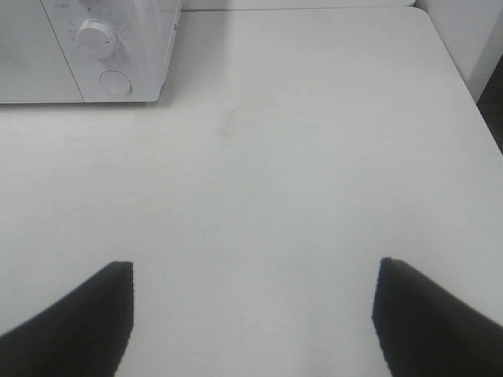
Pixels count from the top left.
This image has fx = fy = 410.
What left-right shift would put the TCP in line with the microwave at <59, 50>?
Left: 21 cm
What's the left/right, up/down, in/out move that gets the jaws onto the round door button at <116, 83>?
Left: 16 cm, up: 1 cm, forward: 41 cm
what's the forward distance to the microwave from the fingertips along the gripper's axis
Approximately 38 cm
